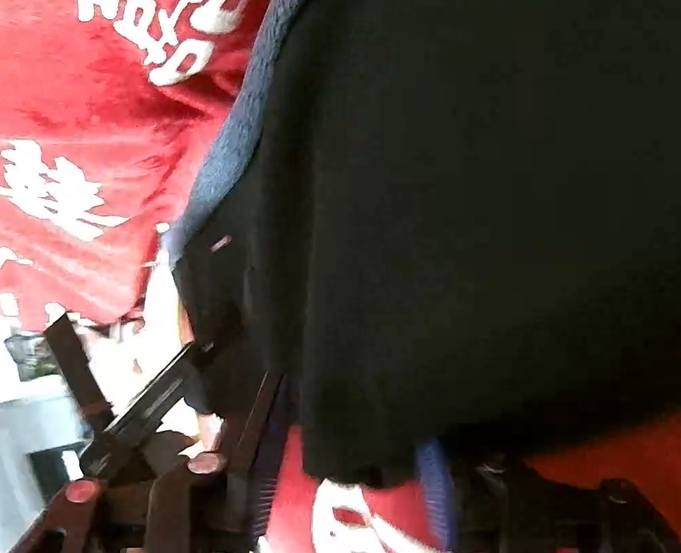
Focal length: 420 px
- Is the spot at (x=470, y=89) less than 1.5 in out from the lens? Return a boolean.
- false
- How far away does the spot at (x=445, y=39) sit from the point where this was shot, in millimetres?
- 99 mm
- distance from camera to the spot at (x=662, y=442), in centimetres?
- 7.2 cm
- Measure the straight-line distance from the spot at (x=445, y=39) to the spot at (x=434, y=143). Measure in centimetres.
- 3.0 cm
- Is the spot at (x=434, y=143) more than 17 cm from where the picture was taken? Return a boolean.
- false
